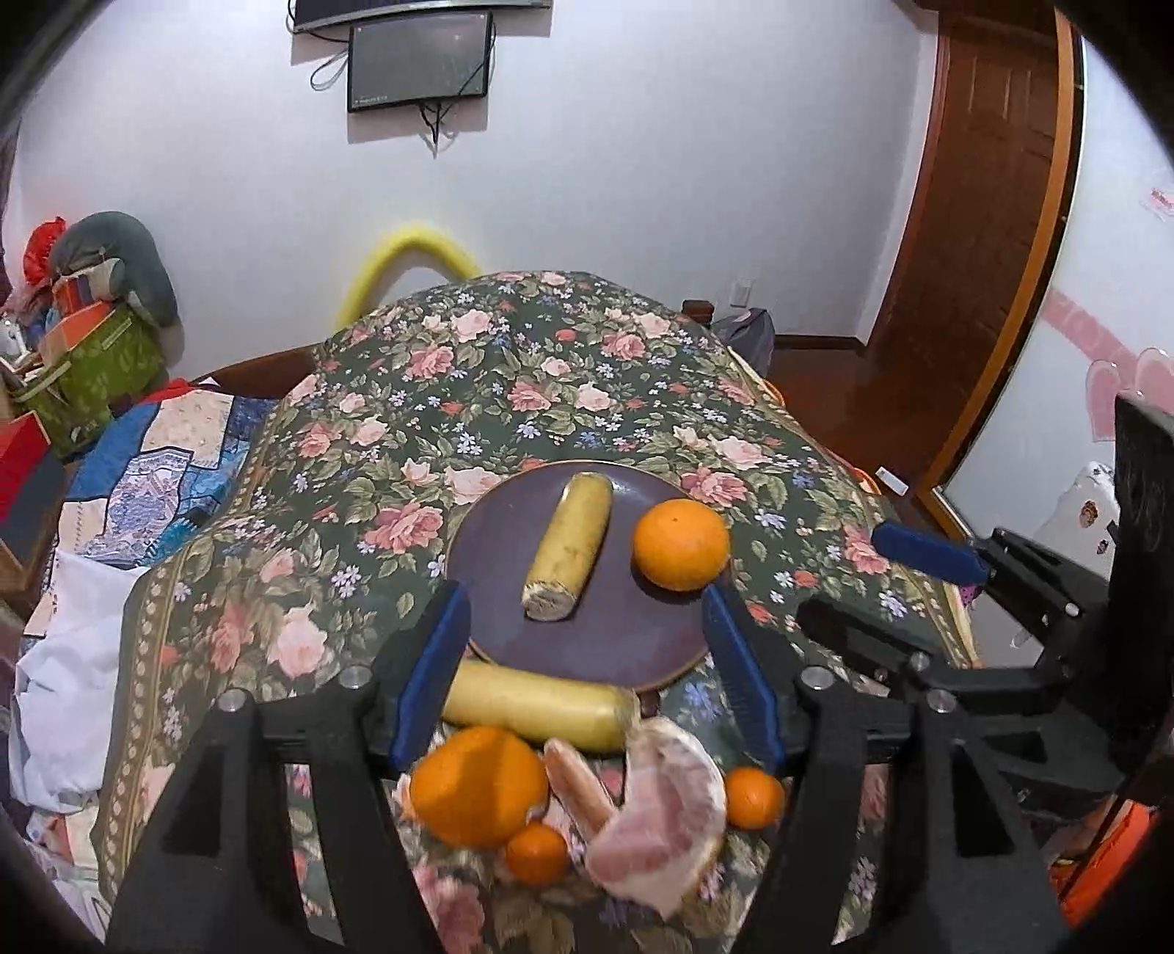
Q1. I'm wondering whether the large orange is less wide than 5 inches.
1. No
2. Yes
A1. 2

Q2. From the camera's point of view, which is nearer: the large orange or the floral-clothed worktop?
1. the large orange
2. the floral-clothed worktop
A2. 1

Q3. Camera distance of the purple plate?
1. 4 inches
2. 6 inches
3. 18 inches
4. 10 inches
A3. 4

